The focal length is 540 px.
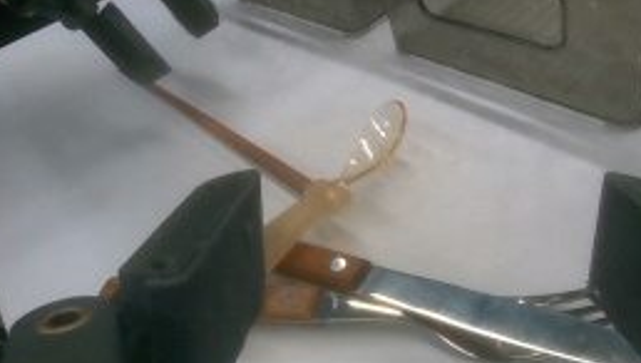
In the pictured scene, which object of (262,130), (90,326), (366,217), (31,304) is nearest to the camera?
(90,326)

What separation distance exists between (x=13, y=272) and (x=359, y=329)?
0.592ft

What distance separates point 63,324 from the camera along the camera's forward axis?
0.069 m

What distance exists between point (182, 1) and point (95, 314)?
278 mm

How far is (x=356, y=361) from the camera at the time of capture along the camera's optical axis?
7.29 inches

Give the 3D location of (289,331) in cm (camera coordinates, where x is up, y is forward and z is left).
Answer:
(-5.5, 20.2, 1.1)

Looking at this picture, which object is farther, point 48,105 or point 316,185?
point 48,105

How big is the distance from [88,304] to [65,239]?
0.234m

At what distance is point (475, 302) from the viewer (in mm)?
173

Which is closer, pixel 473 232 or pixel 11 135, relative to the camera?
pixel 473 232

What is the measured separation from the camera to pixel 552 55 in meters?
0.222

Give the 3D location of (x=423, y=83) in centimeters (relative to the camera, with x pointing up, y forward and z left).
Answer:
(5.3, 28.7, -5.6)

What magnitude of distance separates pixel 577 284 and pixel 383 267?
7.1 centimetres

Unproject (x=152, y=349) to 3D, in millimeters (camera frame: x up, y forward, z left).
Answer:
(-21, 69, 20)

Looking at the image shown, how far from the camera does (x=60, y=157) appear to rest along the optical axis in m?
0.340

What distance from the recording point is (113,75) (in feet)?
1.310

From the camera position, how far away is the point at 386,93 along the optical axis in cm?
29.0

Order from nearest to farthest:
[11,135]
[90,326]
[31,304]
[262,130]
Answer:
[90,326], [31,304], [262,130], [11,135]

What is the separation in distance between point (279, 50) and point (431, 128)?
0.141m

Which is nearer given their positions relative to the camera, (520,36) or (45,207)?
(520,36)

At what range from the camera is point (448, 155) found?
24.2cm

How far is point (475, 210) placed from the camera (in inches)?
8.47

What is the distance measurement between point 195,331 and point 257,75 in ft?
0.944
